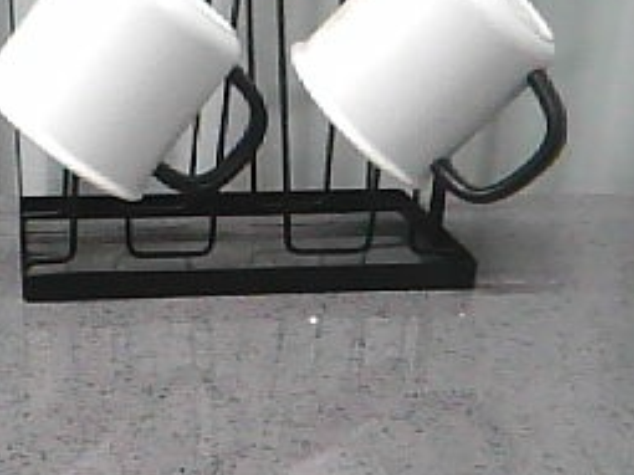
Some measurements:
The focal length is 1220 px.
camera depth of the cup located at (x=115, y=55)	0.515 meters
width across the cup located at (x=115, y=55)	0.126 meters
